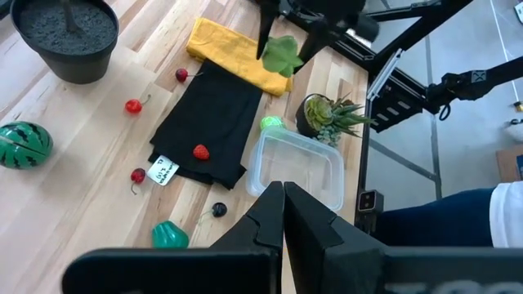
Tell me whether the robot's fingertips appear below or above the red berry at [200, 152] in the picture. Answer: Below.
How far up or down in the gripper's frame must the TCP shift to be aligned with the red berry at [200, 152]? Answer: 10.6 cm down.
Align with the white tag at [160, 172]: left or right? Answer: Left.
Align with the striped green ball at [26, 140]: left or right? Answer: Left.
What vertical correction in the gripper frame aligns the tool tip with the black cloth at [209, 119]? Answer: 6.3 cm down.
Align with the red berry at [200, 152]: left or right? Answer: Left.
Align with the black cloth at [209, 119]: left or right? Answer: Left.
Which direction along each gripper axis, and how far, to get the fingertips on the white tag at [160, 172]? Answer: 18.0 cm to the left, 12.9 cm down and 29.8 cm forward.
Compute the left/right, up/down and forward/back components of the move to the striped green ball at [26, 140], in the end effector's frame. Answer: 30.6 cm to the left, 4.5 cm down and 21.3 cm forward.
